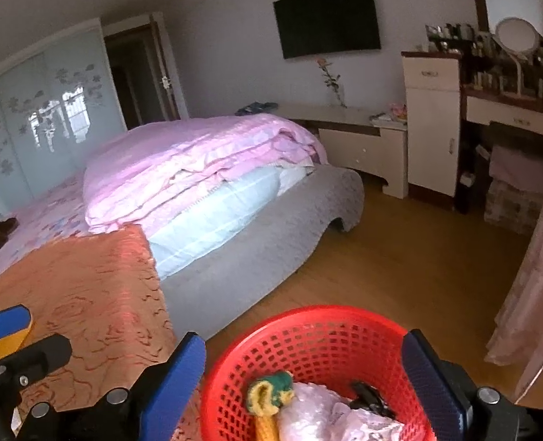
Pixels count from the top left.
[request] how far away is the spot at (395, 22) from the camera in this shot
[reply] ~1.4 m.
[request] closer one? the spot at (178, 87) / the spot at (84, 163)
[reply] The spot at (84, 163).
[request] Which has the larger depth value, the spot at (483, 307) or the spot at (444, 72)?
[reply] The spot at (444, 72).
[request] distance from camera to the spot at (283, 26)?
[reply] ~2.0 m.
